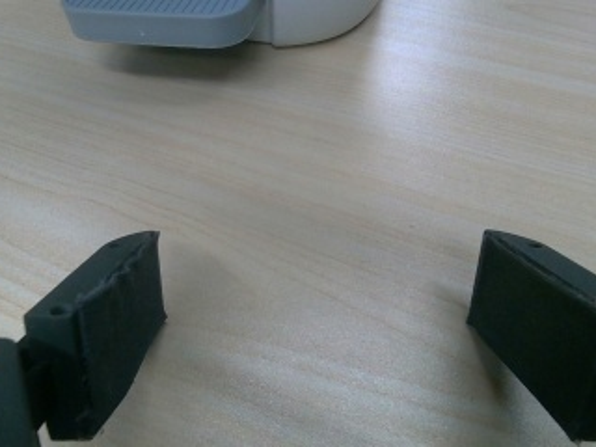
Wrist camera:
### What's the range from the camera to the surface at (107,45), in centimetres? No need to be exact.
About 18 cm

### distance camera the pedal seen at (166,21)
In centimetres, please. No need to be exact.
About 13 cm

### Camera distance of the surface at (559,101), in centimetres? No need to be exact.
About 16 cm

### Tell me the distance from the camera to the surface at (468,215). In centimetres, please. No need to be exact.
About 13 cm

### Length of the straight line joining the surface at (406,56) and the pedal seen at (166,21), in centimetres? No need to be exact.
About 10 cm

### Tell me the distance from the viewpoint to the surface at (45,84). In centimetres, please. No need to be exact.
About 16 cm

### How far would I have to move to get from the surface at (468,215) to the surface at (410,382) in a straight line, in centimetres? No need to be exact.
About 6 cm

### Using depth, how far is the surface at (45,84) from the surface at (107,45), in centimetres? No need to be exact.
About 3 cm

